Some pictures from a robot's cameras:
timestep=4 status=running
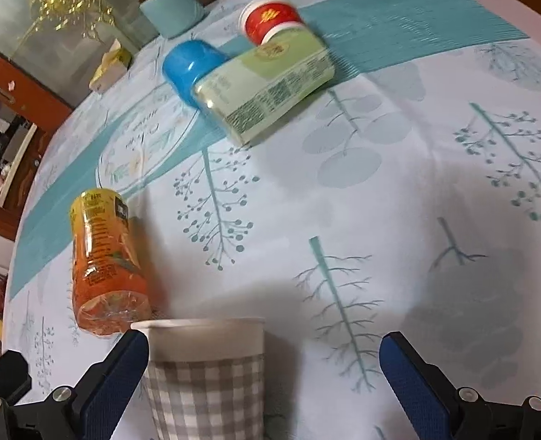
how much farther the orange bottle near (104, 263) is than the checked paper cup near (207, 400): 0.079 meters.
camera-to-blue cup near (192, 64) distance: 0.265 meters.
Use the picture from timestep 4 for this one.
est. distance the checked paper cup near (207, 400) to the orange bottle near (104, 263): 0.136 meters.
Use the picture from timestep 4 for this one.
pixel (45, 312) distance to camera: 0.307 meters.
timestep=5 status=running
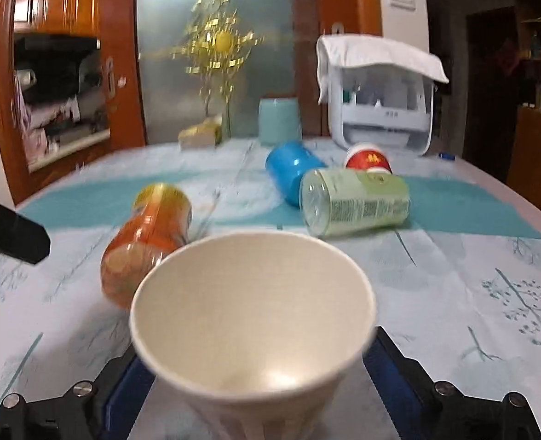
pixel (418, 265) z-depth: 0.221 meters.
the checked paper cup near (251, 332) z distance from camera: 0.103 meters.
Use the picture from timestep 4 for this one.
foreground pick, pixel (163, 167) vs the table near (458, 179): The table near (458, 179).
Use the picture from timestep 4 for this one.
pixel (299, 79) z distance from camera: 0.214 meters.
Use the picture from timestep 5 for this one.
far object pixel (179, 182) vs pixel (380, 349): Pixel (179, 182).
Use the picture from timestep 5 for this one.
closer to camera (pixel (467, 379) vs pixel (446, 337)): Pixel (467, 379).
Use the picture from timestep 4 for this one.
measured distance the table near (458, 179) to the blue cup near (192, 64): 0.274 meters.
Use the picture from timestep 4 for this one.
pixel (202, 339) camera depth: 0.113 meters.
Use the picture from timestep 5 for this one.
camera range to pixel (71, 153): 1.534 meters.
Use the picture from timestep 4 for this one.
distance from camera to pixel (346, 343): 0.147 meters.
